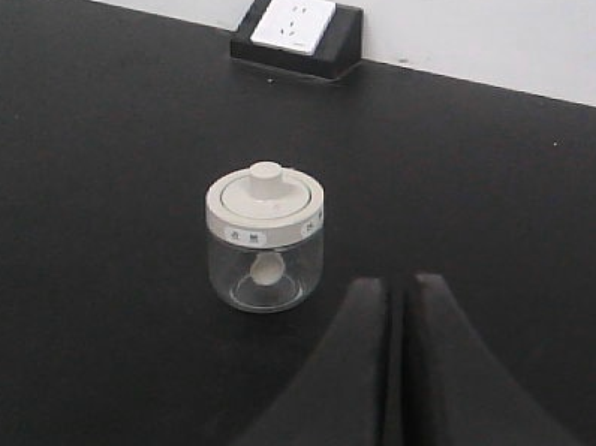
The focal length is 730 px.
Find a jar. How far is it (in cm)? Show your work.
Position in the image: (265, 207)
Edge pixels: (264, 162), (264, 312)
Size in pixels = 312 - 162 = 150 px
Real size ≈ 10.4 cm
Distance from the camera = focal length * real size / size in pixels = 730 * 10.4 / 150 = 50.6 cm
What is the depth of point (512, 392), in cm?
8.6
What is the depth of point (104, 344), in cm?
48.0
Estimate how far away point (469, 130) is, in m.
0.80
